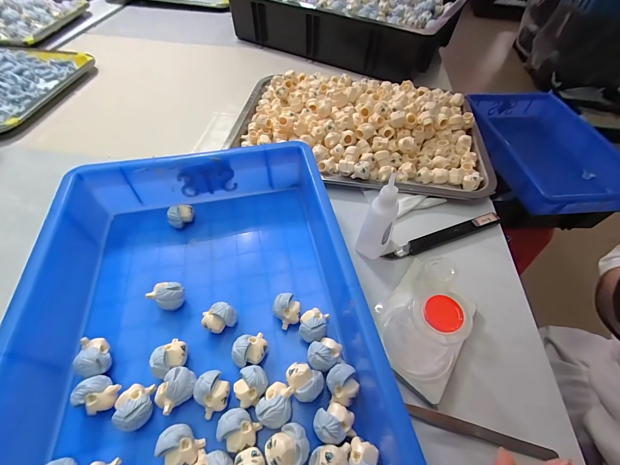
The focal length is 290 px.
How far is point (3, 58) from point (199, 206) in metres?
0.53

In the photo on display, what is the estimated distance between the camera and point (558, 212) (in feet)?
1.81

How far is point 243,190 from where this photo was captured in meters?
0.35

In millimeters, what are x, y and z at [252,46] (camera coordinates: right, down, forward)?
(-128, -410, 628)

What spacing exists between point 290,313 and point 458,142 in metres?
0.34

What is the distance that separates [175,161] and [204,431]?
0.24 meters

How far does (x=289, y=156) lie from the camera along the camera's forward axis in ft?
1.05

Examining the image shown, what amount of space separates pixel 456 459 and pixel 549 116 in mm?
874

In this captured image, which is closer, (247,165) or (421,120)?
(247,165)

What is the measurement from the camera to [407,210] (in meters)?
0.34

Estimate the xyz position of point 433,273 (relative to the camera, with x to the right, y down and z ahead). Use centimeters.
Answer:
(12.3, 4.1, 28.7)

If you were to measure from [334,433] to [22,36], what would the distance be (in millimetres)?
849

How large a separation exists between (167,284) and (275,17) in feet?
1.85

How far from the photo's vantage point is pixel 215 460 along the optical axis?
18.1 cm

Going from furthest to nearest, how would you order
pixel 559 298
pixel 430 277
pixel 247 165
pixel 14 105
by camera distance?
pixel 559 298, pixel 14 105, pixel 247 165, pixel 430 277

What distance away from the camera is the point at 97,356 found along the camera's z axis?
21.6cm

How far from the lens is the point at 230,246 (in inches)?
11.78

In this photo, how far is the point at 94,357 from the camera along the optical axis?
0.704ft

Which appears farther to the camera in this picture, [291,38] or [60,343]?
[291,38]

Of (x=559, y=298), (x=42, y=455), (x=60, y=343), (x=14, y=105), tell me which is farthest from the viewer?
(x=559, y=298)

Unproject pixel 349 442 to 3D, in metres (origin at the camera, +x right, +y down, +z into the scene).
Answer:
(0.026, 0.142, 0.193)

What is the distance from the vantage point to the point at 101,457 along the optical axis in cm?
19.3

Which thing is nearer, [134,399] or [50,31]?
[134,399]
